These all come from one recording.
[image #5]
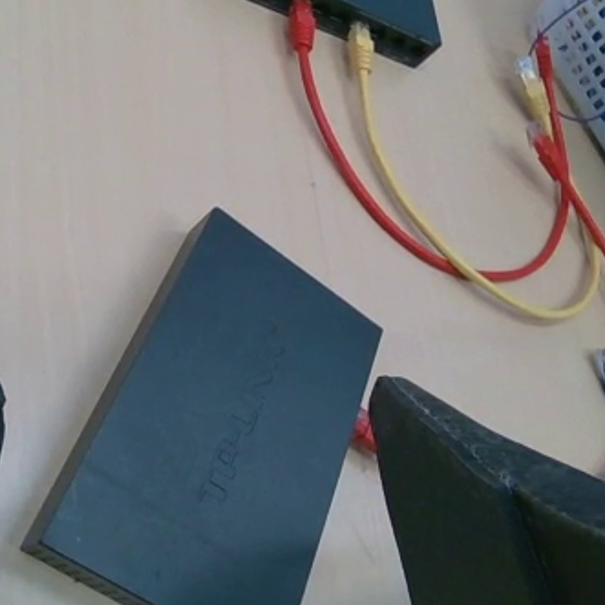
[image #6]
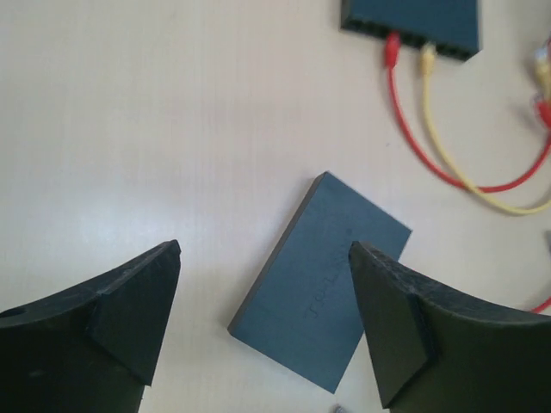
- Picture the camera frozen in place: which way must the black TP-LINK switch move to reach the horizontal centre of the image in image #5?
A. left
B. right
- B. right
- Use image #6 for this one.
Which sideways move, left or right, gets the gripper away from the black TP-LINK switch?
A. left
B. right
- A. left
